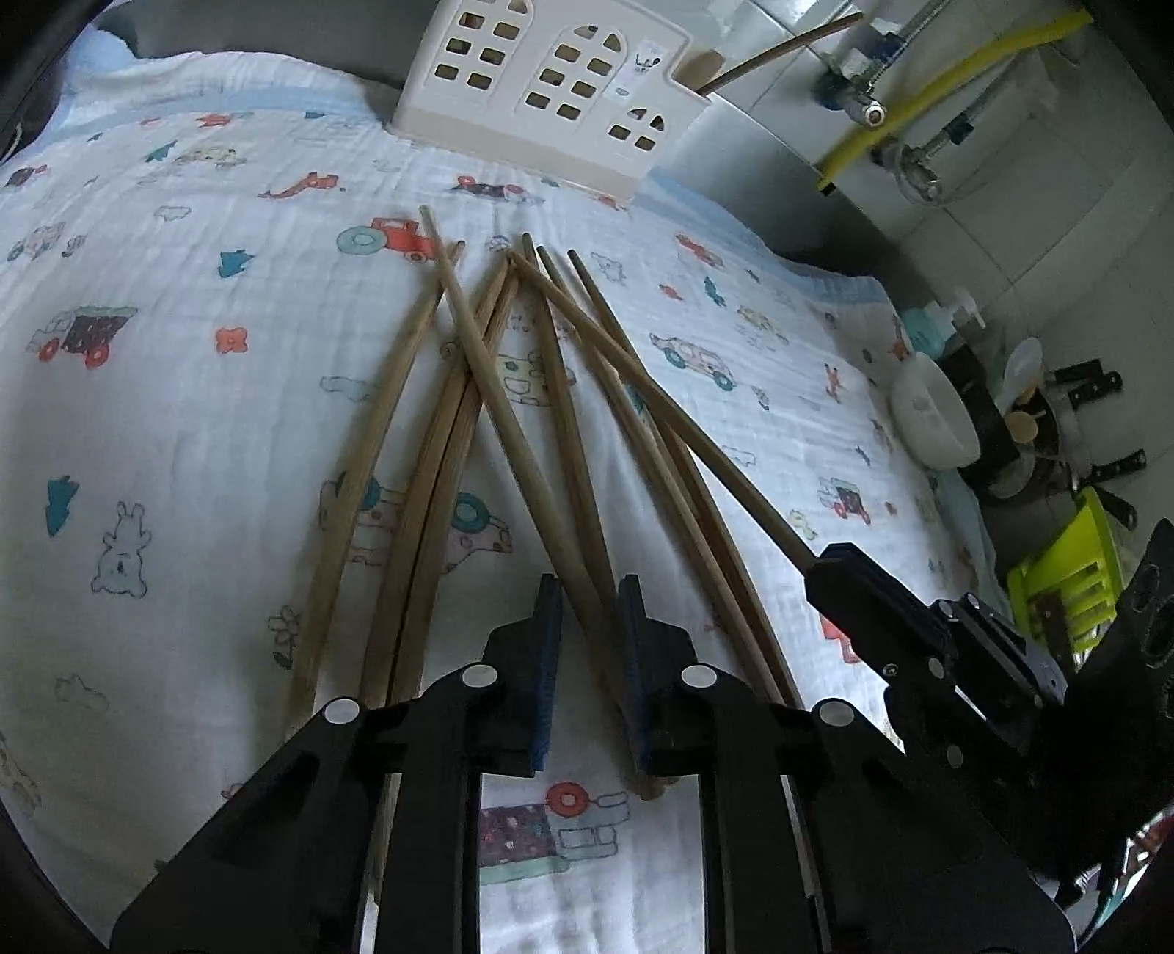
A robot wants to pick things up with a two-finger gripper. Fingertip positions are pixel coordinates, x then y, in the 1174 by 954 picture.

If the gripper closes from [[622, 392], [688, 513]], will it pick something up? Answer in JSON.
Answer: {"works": false, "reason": "too_narrow"}

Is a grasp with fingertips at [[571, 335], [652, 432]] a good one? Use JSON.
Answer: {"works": false, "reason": "too_narrow"}

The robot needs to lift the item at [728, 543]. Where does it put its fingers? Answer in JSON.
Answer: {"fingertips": [[662, 527], [726, 498]]}

